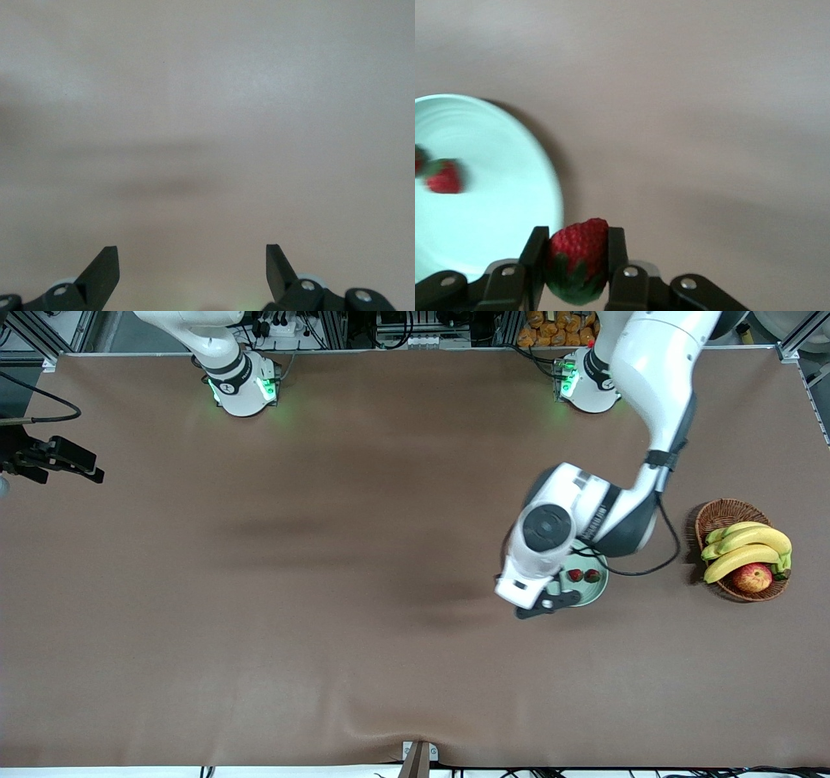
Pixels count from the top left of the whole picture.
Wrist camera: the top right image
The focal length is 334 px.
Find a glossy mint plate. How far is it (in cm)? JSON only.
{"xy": [506, 206], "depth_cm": 31.6}
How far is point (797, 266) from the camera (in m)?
0.29
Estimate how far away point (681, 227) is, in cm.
29.8
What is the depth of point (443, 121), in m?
0.32
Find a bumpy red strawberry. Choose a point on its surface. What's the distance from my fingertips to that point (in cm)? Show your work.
Where the fingertips would meet: pixel (577, 258), depth ≈ 16.4 cm
Bumpy red strawberry: pixel (576, 256), depth ≈ 13.6 cm
Ahead = object depth - fingertip depth = 13.6 - 16.4 = -2.8 cm
Right of the fingertips ≈ 0.1 cm
Down from the fingertips ≈ -1.2 cm
Distance = √(ahead² + right² + down²) = √((-2.8)² + 0.1² + (-1.2)²) = 3.0 cm
